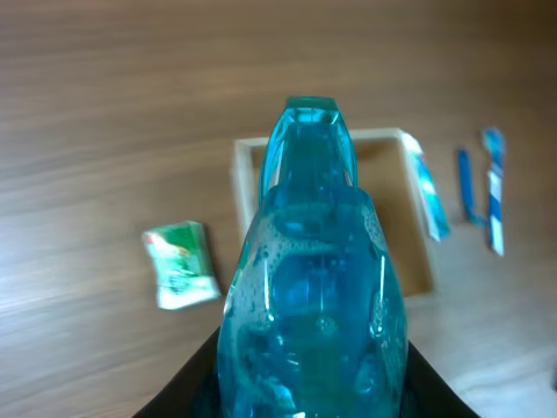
| est. distance pixel (x=194, y=368) to pixel (x=457, y=123) (inches) | 22.7 |
| farther target (pixel (x=167, y=88), pixel (x=417, y=381)) | pixel (x=167, y=88) |
| distance from camera to pixel (x=435, y=83) (inches) | 21.8 |
| farther object (pixel (x=194, y=368) | pixel (x=465, y=136)) | pixel (x=465, y=136) |
| 3D dist pixel (x=167, y=88) to pixel (x=435, y=83) (inches) | 15.2 |
